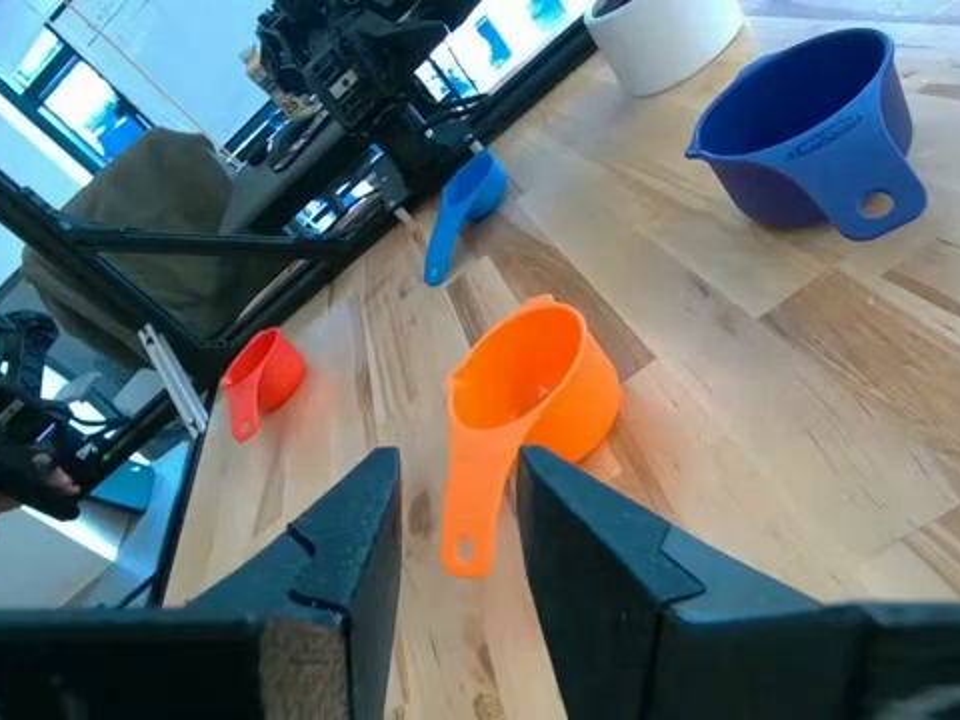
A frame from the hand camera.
What is the remaining forward travel for the fingers to reach the blue cup at <825, 141>?
Depth-wise, along the approach, the blue cup at <825, 141> lies in front of the fingers by 17.7 cm.
Estimate the sideways and vertical offset of the blue cup at <825, 141> from the gripper's line of sight.
The in-plane displacement between the gripper axis and the blue cup at <825, 141> amounts to 15.8 cm to the right and 4.8 cm up.
